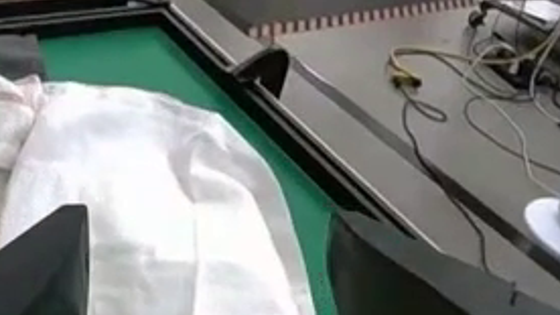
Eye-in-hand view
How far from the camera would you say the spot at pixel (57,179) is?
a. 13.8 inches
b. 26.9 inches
a
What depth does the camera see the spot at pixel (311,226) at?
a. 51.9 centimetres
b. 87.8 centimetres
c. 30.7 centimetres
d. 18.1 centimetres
a
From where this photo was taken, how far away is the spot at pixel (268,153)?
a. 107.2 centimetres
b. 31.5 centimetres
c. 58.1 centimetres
c
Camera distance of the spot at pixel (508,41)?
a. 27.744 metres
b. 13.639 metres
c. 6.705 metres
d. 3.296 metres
d
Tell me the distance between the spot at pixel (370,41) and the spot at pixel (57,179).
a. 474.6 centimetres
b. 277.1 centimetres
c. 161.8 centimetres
b
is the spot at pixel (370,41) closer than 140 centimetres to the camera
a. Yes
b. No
b
